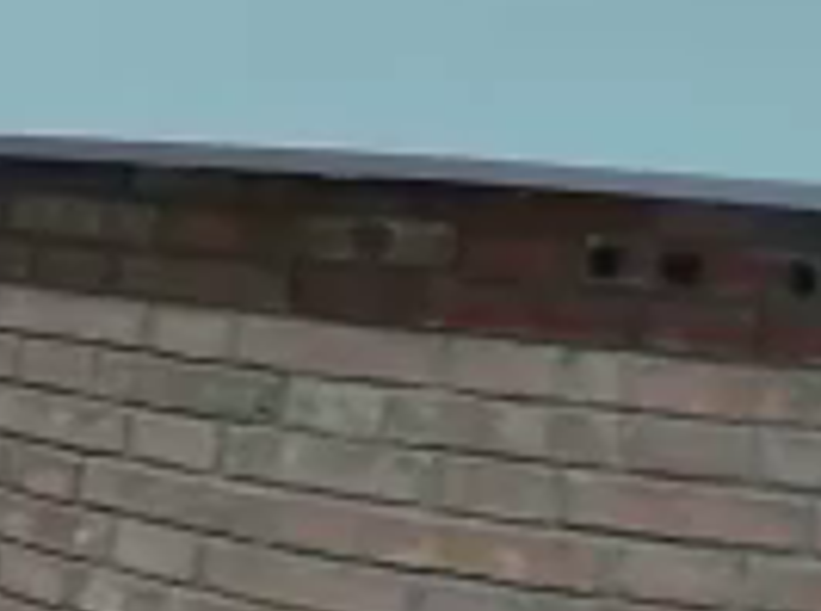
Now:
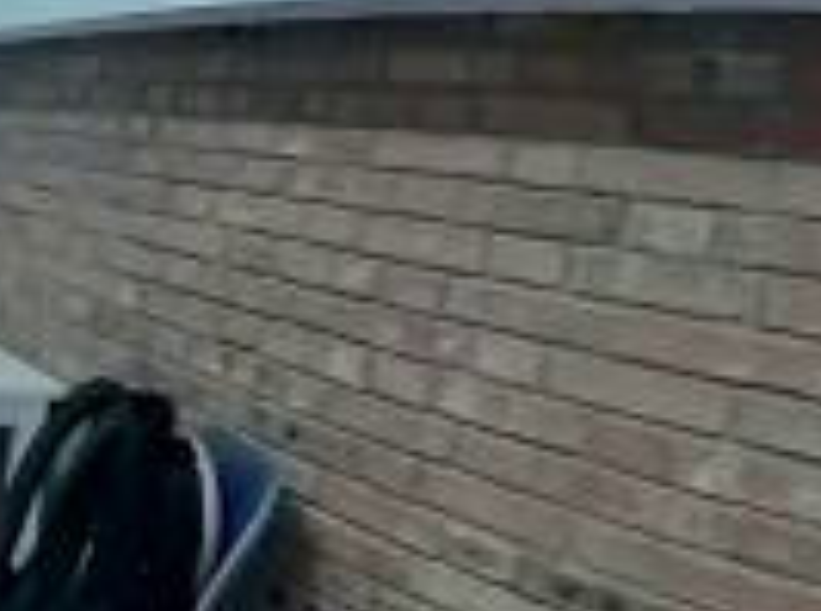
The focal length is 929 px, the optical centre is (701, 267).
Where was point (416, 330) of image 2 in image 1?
[47, 518]
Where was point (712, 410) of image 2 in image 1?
[391, 599]
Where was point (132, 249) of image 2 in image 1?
out of view
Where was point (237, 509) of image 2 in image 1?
out of view
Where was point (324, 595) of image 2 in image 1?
out of view
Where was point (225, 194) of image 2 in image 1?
out of view
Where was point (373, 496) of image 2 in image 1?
out of view
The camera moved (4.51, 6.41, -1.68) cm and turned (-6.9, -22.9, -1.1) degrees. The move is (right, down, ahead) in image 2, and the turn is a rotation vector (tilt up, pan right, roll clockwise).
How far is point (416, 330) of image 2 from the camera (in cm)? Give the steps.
In image 1: (47, 518)
Lens distortion: too large to triangulate
Depth ≈ 115.7 cm
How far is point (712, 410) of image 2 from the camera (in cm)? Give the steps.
In image 1: (391, 599)
Lens distortion: too large to triangulate
Depth ≈ 95.7 cm
